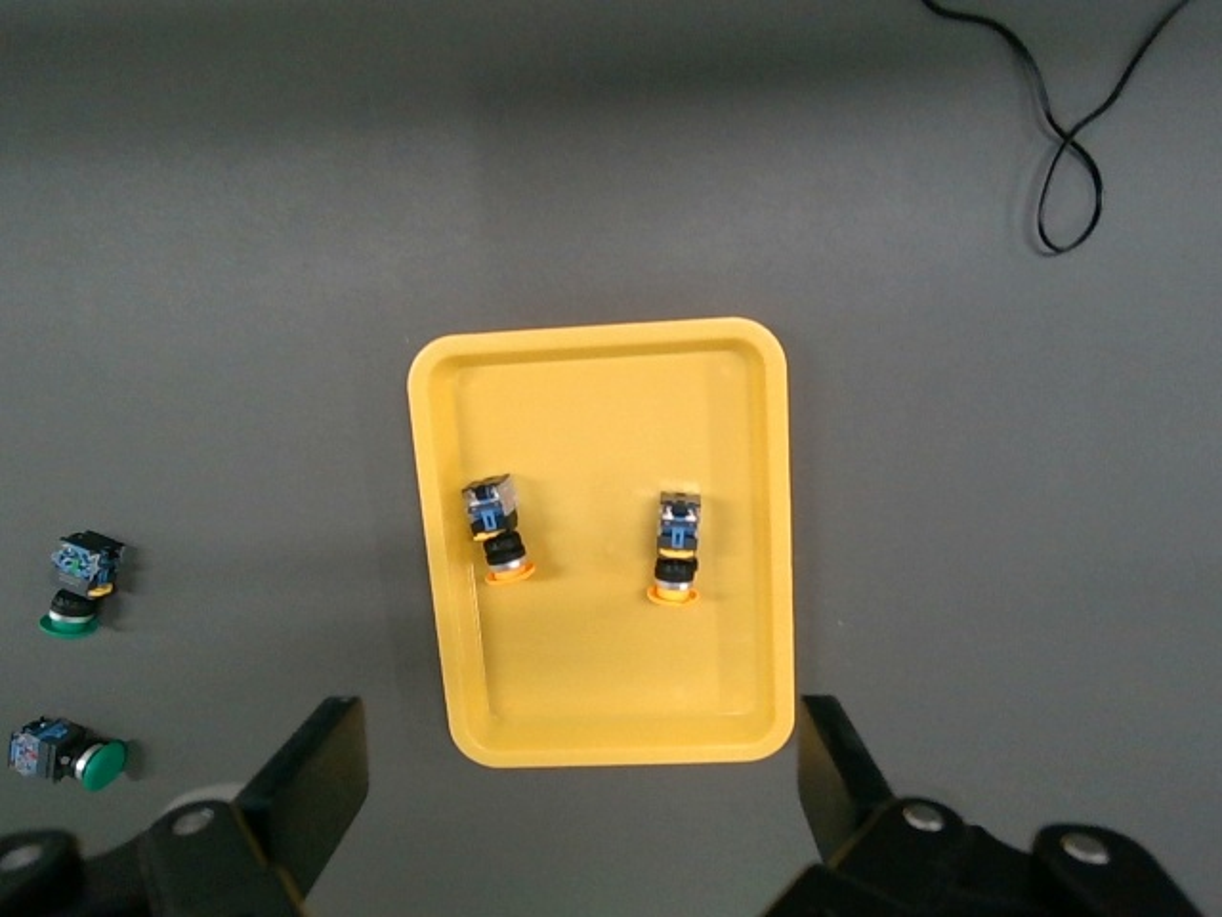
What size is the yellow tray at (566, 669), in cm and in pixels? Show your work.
Actual size ≈ 33.4 cm
Opposite edges: (594, 327), (610, 762)
Size in the image = √((610 − 594)² + (762 − 327)²) = 435 px
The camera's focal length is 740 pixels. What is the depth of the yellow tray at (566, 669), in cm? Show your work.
Distance = focal length × actual size ÷ size in the image = 740 × 33.4 ÷ 435 = 56.8 cm
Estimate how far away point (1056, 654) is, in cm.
56.3
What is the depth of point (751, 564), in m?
0.56
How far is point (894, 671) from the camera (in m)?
0.57
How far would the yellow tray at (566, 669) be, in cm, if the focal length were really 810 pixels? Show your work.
Distance = focal length × actual size ÷ size in the image = 810 × 33.4 ÷ 435 = 62.2 cm
